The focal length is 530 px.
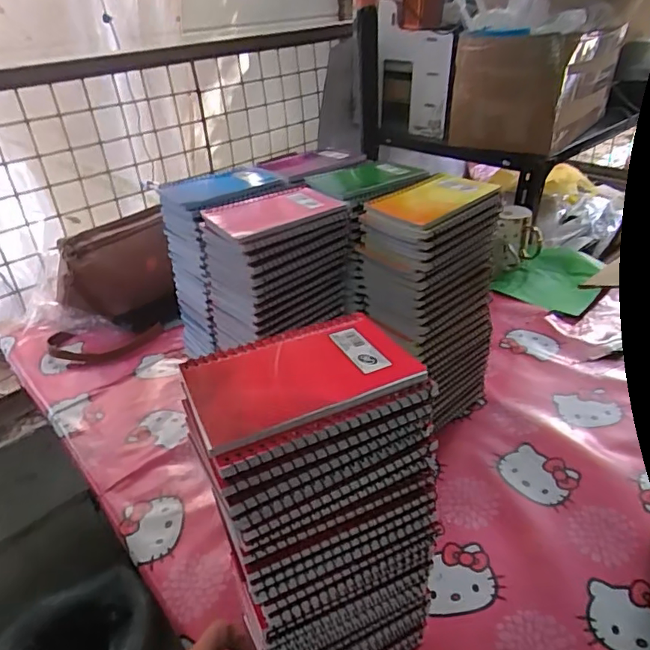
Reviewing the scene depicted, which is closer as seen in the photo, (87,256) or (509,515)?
(509,515)

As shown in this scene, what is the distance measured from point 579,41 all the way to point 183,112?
0.746m

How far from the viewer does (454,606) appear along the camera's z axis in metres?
0.472

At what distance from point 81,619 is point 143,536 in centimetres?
71.3

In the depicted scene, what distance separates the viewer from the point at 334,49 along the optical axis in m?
1.211

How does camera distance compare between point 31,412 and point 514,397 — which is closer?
point 514,397

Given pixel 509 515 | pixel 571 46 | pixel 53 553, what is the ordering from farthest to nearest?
1. pixel 53 553
2. pixel 571 46
3. pixel 509 515

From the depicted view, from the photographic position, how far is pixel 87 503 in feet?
3.740

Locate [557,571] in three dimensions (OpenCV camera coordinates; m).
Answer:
(0.217, 0.231, 0.492)

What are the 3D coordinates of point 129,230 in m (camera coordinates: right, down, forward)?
(-0.333, -0.162, 0.897)

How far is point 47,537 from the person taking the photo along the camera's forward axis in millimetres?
1091

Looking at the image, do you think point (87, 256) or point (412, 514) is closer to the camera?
point (412, 514)

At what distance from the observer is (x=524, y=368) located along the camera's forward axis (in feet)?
2.445

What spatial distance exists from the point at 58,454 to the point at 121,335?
357 mm

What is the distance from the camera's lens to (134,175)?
1.020 meters

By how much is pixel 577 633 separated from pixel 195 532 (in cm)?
37.1

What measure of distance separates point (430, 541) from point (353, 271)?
0.335 metres

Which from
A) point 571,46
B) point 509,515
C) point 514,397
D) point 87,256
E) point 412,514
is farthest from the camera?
point 571,46

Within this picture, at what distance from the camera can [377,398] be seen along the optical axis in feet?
0.974

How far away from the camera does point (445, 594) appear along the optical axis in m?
0.482

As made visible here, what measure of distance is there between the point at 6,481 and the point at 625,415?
107.6 cm

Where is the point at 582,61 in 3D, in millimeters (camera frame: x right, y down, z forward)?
(479, -490, 979)

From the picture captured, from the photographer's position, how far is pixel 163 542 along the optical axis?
54.8 centimetres
